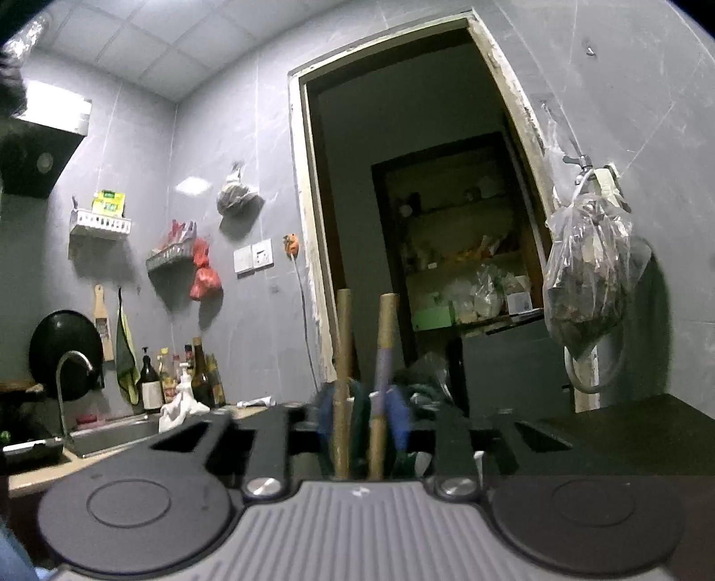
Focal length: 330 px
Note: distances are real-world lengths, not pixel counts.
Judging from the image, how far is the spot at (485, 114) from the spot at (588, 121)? 164.8 centimetres
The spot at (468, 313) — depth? 209.1 centimetres
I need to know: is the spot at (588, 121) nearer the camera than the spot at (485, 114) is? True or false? true
